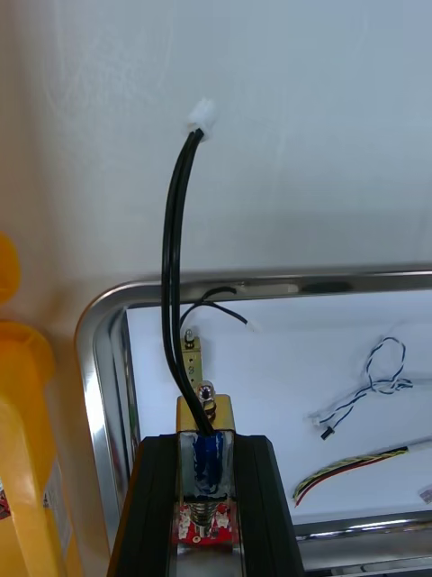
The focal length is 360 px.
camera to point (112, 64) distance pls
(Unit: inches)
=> Approx. 6.9in
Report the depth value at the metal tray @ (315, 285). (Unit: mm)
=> Approx. 195mm
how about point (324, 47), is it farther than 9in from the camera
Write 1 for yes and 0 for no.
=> 0
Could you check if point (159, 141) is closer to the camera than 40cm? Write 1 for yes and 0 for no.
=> 1
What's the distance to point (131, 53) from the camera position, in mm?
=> Approx. 174mm
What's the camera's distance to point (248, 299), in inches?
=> Approx. 8.5in
